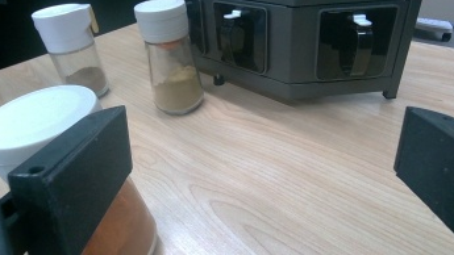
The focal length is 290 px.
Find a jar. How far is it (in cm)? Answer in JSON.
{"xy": [159, 13], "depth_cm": 31.1}
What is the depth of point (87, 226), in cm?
7.1
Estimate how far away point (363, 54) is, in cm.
30.8
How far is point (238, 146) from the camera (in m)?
0.326
